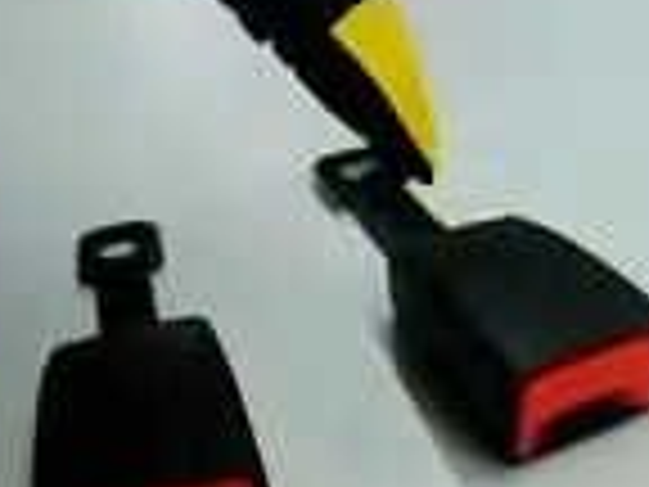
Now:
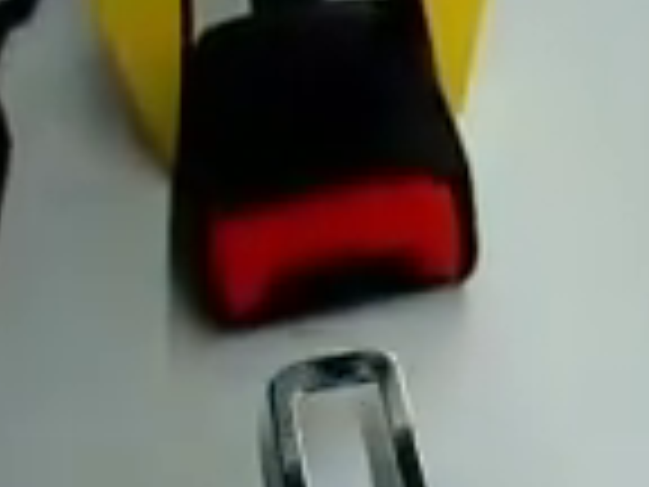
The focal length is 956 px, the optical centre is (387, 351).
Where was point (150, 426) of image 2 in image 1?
out of view
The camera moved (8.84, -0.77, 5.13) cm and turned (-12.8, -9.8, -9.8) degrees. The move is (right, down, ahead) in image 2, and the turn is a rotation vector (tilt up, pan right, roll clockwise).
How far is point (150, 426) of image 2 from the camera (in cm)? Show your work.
In image 1: out of view, so can't triangulate
Depth ≈ 15.9 cm
